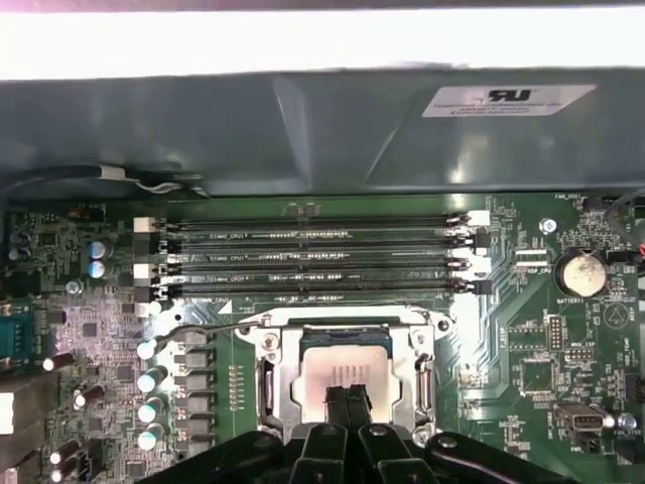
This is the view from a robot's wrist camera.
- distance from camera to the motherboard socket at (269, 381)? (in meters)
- 0.186 meters
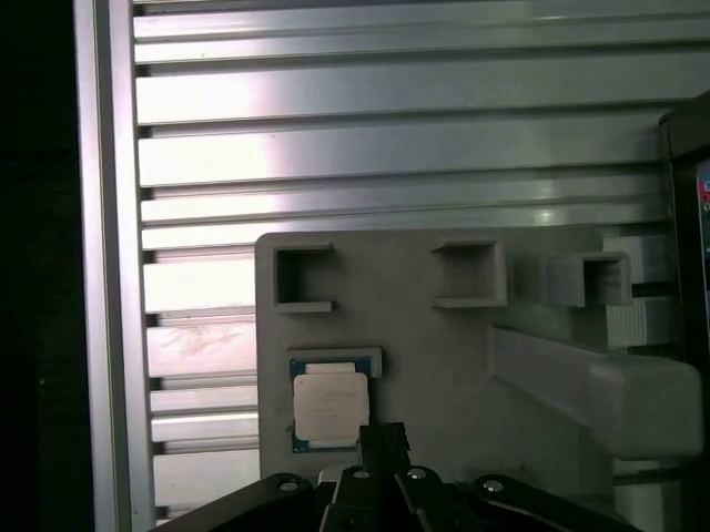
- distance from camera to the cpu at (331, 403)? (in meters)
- 0.253 meters
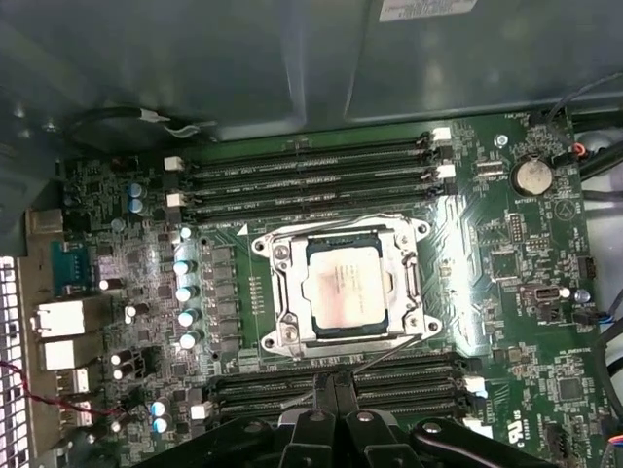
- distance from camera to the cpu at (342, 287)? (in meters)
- 0.216 meters
